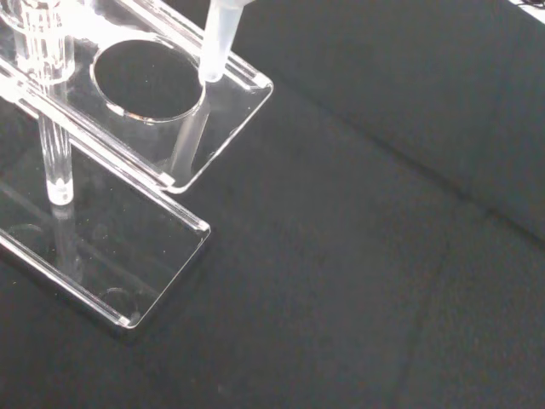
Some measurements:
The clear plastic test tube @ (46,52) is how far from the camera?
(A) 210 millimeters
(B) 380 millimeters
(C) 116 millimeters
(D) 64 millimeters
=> (A)
